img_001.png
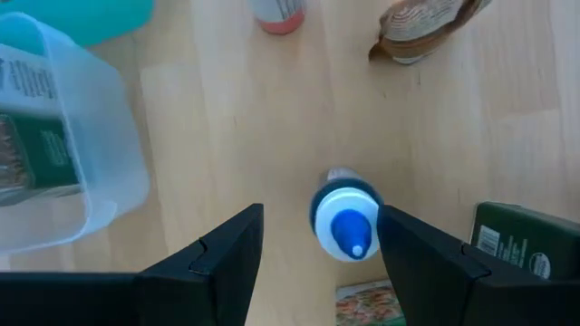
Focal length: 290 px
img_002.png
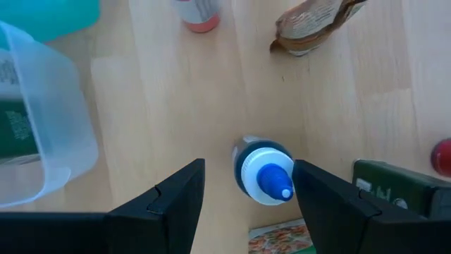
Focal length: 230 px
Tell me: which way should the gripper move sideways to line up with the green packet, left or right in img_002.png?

Left.

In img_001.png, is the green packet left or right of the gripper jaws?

Left.

